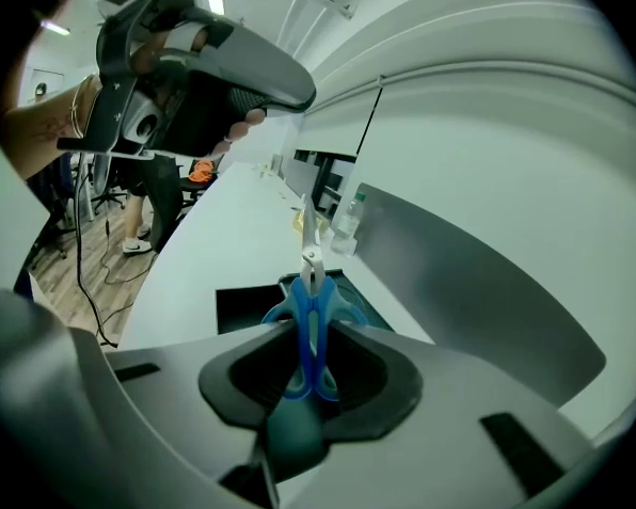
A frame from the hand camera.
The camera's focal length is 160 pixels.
How far back from the lens is the point at (178,334) in m? Tell me briefly. About 0.189 m.
How far away does the container at (240,307) sit from the point where this was shot in m? Tell me briefly. If something is missing from the image, reply 'none'. About 0.255 m from the camera.
